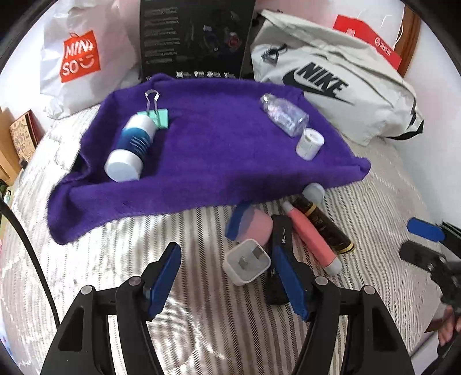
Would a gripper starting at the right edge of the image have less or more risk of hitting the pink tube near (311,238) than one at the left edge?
more
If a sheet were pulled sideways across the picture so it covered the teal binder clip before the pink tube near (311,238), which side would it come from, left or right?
left
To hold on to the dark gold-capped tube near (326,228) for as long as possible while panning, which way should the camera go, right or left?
right
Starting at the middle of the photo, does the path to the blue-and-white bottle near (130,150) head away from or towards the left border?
towards
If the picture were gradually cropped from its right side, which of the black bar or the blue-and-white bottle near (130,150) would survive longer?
the blue-and-white bottle
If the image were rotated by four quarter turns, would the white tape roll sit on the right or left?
right
